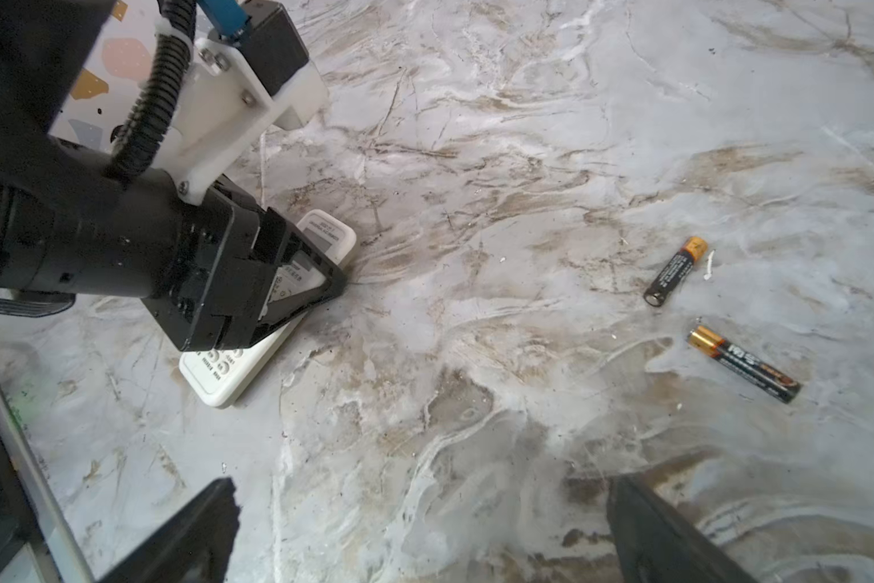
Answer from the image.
<question>Working rightmost-first in the camera view, which should be grasped before the other, the battery at 755,371 or the remote control?</question>
<answer>the battery</answer>
<question>Cutting a strip off one side of this photo to lose the remote control but keep the battery at 755,371, which side should I cut, right or left?</question>
<answer>left</answer>
